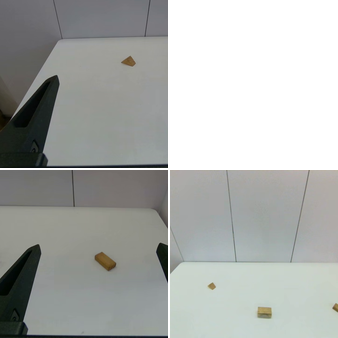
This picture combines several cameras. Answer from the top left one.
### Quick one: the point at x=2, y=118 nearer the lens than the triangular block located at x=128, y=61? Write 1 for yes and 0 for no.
0

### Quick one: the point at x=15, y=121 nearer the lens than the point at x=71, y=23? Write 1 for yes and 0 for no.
1

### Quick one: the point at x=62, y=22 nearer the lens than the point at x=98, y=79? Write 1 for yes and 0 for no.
0

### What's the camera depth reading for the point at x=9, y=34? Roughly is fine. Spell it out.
thirty-one inches

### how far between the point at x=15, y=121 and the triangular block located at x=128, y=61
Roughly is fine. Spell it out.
twenty inches

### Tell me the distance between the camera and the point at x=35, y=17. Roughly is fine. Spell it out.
twenty-eight inches

